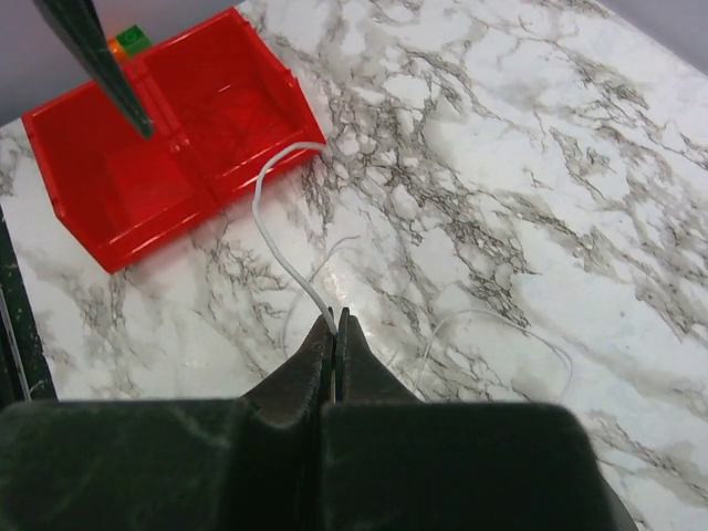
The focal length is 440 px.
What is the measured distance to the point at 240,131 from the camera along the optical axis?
1.578 feet

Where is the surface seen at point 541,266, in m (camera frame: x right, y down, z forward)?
(0.164, -0.002, 0.385)

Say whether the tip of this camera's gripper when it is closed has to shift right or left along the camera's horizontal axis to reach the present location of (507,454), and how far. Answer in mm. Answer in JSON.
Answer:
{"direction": "right", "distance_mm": 17}

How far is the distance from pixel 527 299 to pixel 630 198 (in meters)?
0.144

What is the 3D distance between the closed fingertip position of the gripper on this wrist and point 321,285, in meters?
0.253

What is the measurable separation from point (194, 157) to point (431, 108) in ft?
0.824

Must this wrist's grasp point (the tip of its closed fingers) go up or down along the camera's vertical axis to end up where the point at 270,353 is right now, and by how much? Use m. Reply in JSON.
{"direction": "down", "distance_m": 0.055}

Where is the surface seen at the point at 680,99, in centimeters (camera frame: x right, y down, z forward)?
(33.1, -17.3, 43.9)

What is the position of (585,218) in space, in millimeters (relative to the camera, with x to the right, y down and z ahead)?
(211, -46, 398)

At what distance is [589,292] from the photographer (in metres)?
0.370

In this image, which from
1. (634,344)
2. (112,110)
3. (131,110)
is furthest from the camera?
(112,110)

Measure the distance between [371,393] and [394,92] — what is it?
1.506 ft

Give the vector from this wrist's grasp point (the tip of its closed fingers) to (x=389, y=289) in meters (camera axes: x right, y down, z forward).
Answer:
(0.036, 0.000, 0.243)

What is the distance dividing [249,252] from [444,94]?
0.888 feet

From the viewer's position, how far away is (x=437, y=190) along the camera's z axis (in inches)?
16.80

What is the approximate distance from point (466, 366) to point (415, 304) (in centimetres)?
6.8

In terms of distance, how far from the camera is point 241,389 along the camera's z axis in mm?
371

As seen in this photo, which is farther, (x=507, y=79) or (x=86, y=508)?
(x=507, y=79)

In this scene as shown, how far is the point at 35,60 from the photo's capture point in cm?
53.2

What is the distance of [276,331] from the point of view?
0.388 meters

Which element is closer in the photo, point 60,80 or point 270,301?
point 270,301

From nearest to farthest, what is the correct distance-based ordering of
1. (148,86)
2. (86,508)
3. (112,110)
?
(86,508) → (148,86) → (112,110)

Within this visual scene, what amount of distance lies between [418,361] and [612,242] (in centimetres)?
20.5

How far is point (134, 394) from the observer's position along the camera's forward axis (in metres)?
0.380

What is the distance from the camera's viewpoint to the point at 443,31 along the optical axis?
512 mm

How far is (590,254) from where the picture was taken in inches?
15.11

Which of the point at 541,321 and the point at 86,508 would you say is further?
the point at 541,321
